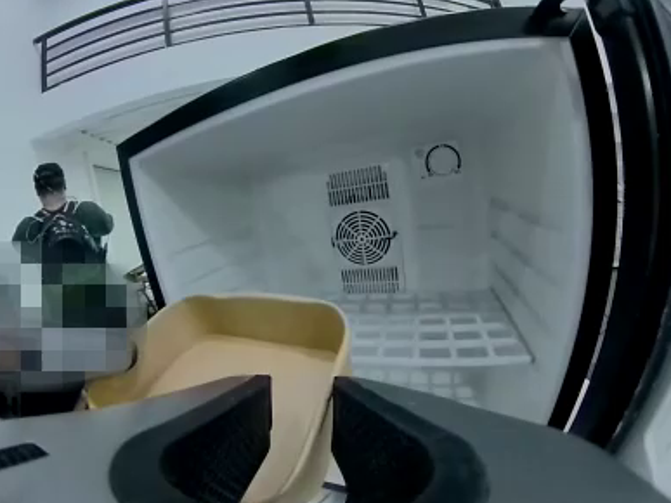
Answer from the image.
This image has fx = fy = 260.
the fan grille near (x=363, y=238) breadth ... 8 cm
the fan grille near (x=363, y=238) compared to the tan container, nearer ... the tan container
